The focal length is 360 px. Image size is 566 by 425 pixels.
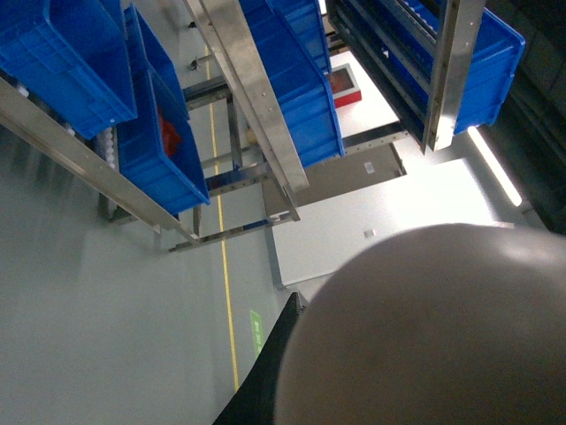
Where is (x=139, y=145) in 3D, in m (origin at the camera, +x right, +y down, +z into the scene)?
(-0.496, -0.252, 1.155)

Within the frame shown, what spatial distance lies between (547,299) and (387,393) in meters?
0.042

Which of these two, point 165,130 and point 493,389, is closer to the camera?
point 493,389

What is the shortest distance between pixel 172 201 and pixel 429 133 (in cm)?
92.1

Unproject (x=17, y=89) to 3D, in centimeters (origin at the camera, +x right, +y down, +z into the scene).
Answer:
(-60.1, -29.3, 77.4)

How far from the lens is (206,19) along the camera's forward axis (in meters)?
0.732

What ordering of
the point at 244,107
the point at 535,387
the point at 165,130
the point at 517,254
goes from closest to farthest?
the point at 535,387
the point at 517,254
the point at 244,107
the point at 165,130

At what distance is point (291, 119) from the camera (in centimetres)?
103.0

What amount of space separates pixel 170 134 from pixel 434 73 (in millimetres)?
1015

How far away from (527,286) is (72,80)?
1.029 metres

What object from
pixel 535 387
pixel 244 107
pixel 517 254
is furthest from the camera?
pixel 244 107

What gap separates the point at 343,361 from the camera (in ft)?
0.296

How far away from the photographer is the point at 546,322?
7.7 centimetres

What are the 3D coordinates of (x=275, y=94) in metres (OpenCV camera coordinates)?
(-0.046, -0.363, 1.001)

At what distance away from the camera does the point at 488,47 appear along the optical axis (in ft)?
3.148

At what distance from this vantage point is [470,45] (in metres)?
0.865

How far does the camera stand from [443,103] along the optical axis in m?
1.020

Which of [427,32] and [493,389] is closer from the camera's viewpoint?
[493,389]

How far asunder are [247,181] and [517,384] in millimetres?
1401

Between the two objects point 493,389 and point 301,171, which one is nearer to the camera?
point 493,389

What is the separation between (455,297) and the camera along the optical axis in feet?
0.287

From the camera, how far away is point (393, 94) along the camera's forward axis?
4.418ft

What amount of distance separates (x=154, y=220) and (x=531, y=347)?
1.364 meters
